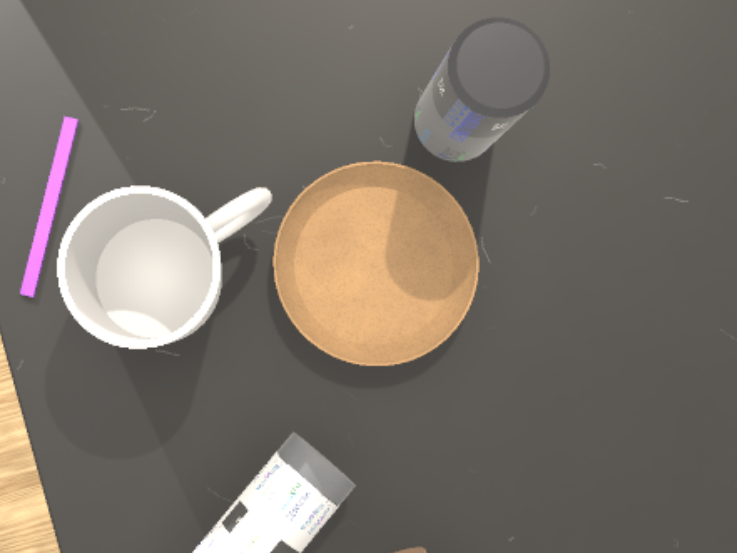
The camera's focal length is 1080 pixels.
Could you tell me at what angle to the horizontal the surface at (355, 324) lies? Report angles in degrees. 0
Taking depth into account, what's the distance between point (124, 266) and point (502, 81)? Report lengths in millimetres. 260
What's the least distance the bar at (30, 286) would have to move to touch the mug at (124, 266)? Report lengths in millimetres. 30
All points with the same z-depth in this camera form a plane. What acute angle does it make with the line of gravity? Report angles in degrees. 83
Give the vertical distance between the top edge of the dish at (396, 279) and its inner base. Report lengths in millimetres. 17
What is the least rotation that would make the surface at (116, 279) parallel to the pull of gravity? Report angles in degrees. 90
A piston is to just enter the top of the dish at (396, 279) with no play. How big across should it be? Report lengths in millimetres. 122
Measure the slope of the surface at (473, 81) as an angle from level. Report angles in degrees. 0
